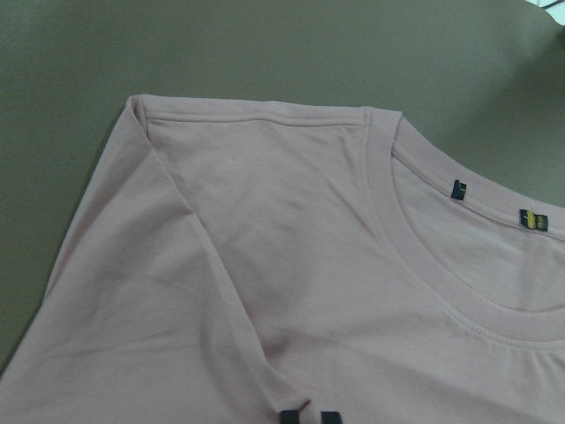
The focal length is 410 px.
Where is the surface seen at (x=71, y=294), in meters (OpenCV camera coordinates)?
(-0.098, 0.037, 0.190)

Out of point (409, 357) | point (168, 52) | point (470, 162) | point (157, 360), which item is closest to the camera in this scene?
point (157, 360)

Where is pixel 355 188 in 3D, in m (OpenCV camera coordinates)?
(0.042, -0.015, 0.238)

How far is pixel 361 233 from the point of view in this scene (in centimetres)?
23.1

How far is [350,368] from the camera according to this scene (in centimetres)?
20.7

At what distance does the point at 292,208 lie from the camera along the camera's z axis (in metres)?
0.226

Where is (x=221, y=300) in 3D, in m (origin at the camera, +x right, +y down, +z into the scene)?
(-0.031, 0.043, 0.204)

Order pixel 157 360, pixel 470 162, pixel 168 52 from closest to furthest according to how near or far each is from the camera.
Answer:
pixel 157 360 < pixel 168 52 < pixel 470 162

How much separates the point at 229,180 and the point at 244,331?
0.261 feet

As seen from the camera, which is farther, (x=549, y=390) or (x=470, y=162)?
(x=470, y=162)

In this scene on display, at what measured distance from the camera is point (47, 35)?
0.742 ft

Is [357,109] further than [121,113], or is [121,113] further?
[357,109]

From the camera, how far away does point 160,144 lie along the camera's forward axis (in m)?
0.221

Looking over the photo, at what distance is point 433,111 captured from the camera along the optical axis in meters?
0.267

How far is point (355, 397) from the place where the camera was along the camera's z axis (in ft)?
0.668

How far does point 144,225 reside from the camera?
0.677ft

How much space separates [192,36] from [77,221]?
5.01 inches

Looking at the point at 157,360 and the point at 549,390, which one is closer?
the point at 157,360

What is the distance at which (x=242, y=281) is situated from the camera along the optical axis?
0.209 meters

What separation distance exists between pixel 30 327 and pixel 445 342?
0.675 ft

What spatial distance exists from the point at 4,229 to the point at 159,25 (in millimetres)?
141

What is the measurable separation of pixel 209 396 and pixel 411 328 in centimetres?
11.0

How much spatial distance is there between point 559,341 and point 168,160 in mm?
245
